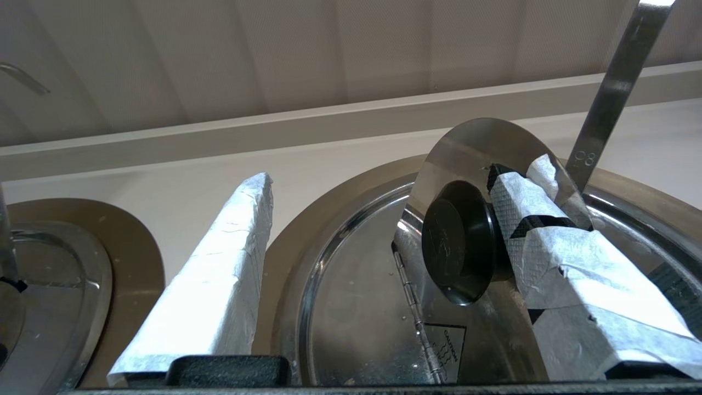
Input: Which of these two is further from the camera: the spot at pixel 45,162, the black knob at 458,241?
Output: From the camera's viewpoint, the farther of the spot at pixel 45,162 and the black knob at 458,241 is the spot at pixel 45,162.
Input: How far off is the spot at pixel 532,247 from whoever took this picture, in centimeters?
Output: From the lens, the spot at pixel 532,247 is about 7.8 cm away.
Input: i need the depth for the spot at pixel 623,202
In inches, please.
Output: The depth of the spot at pixel 623,202 is 8.5 in.
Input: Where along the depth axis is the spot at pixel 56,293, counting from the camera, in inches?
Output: Along the camera's viewing axis, the spot at pixel 56,293 is 7.3 in out.
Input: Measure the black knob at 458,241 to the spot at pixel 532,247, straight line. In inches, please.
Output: The estimated distance from the spot at pixel 532,247 to the black knob at 458,241 is 1.1 in.
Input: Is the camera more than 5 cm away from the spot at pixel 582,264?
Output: Yes.
